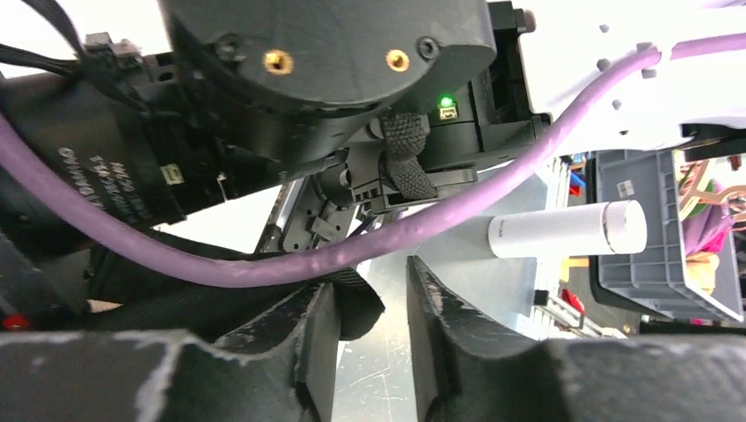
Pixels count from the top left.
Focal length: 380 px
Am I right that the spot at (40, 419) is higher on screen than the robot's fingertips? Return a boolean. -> False
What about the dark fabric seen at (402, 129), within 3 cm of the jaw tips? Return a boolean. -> False
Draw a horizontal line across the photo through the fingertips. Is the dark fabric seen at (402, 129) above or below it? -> Above
